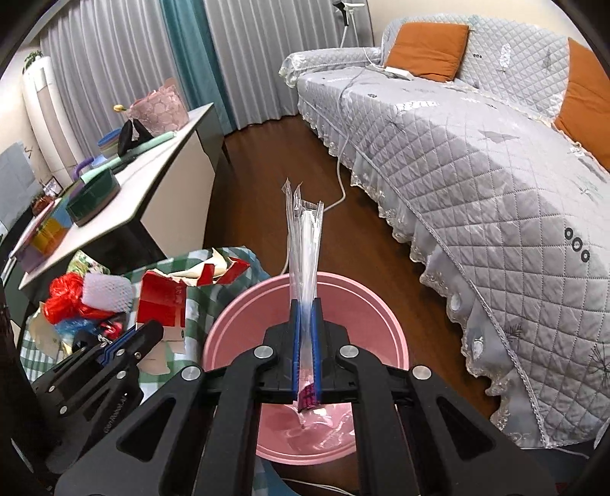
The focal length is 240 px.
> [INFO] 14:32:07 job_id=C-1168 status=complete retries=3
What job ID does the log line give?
C-1168
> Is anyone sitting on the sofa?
No, nobody is sitting on the sofa.
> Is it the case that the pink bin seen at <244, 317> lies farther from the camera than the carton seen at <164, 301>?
Yes.
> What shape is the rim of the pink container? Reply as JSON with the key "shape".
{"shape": "round"}
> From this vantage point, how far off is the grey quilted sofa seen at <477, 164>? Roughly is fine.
I'd estimate 267 millimetres.
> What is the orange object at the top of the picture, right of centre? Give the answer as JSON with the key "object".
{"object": "cushion"}
